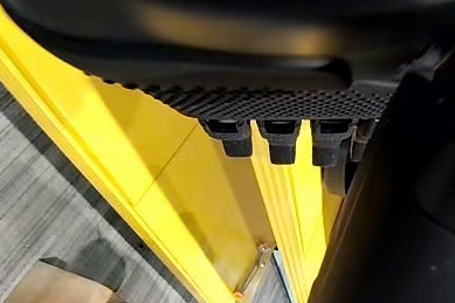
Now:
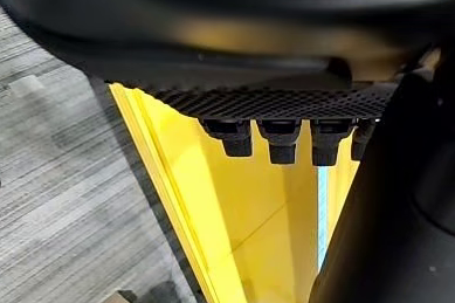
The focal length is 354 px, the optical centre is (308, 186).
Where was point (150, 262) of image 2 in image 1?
[67, 220]
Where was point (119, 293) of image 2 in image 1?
[42, 261]
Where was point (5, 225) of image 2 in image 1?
out of view
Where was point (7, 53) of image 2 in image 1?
out of view
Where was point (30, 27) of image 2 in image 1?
on the gripper
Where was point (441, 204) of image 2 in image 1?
on the gripper
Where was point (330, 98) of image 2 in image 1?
on the gripper
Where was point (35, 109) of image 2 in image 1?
out of view
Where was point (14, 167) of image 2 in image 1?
out of view
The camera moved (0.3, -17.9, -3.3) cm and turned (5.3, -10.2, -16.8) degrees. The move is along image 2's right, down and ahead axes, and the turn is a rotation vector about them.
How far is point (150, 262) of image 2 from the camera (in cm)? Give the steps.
In image 1: (67, 220)
Lens distortion: small
With the camera's turn undone = (67, 220) rotated by (-5.3, 10.2, 16.8) degrees = (145, 192)
Parallax in y = 192 - 262 = -70 px
Pixels from centre = 192 - 186 = 6 px
Depth = (focal length * move down - pixels from centre * move ahead) / parallax = (354 * (-17.9) - 6 * (-3.3)) / (-70) = (-6336.6 - (-19.8)) / (-70) = -6316.8 / (-70) = 90.2 cm
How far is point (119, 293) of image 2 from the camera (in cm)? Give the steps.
In image 1: (42, 261)
Lens distortion: small
With the camera's turn undone = (42, 261) rotated by (-5.3, 10.2, 16.8) degrees = (113, 221)
Parallax in y = 221 - 293 = -72 px
Pixels from centre = 221 - 186 = 35 px
Depth = (focal length * move down - pixels from centre * move ahead) / parallax = (354 * (-17.9) - 35 * (-3.3)) / (-72) = (-6336.6 - (-115.5)) / (-72) = -6221.1 / (-72) = 86.4 cm
